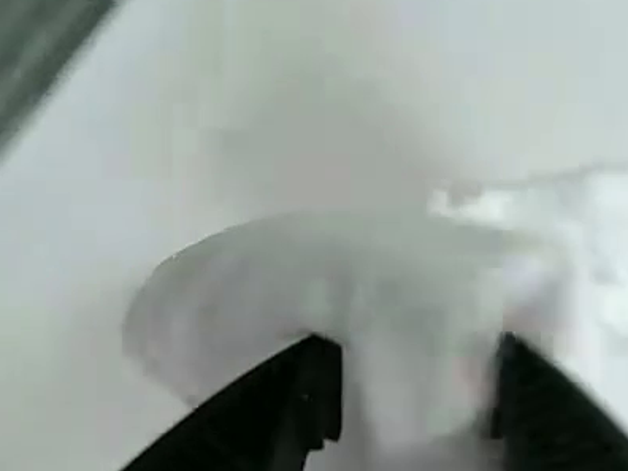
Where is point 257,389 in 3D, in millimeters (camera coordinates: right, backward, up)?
(-9, -117, -25)

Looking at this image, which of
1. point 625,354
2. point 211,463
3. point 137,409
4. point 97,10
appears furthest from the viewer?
point 97,10

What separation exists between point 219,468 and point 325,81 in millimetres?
265

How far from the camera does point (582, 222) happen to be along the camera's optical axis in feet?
0.926

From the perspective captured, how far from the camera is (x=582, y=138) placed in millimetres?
292

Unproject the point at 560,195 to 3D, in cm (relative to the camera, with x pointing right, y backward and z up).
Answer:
(10.1, -28.8, 1.6)

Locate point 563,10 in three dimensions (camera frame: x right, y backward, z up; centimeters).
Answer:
(10.9, -30.9, 9.9)

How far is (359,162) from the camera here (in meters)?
0.324

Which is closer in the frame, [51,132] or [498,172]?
[498,172]

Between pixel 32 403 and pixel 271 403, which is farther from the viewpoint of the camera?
pixel 32 403

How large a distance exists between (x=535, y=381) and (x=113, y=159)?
294mm

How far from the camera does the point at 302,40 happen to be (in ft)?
1.153

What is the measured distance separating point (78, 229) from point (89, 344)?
2.30 inches

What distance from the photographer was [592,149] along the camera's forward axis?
0.949ft

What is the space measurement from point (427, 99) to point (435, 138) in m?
0.020

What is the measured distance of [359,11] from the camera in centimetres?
34.2

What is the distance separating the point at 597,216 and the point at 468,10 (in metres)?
0.113

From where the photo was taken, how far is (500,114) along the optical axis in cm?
30.7

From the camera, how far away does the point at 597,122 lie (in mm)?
292

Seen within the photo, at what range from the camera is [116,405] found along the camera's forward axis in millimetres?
333

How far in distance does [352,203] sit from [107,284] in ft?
0.412

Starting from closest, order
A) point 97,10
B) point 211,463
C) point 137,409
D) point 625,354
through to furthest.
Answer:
point 211,463 < point 625,354 < point 137,409 < point 97,10
